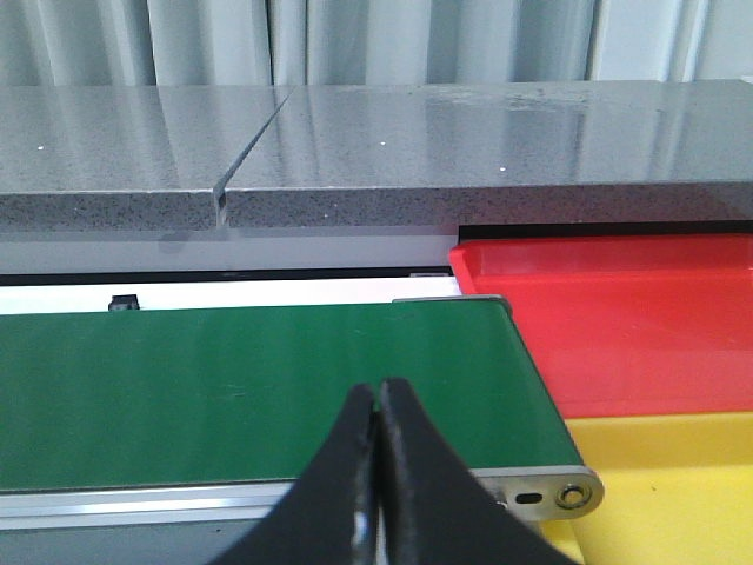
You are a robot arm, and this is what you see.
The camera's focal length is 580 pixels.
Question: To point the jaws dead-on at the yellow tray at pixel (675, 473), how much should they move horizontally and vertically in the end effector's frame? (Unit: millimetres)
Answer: Right 170 mm / down 157 mm.

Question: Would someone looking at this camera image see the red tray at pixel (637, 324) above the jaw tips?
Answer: Yes.

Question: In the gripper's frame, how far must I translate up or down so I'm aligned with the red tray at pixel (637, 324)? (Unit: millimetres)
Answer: Down 142 mm.

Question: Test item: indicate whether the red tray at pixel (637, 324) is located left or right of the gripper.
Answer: Right.

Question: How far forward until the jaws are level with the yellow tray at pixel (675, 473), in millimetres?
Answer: About 177 mm.

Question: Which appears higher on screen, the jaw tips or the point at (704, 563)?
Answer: The jaw tips.

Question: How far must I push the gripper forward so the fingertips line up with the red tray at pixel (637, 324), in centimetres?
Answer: About 34.2 cm.

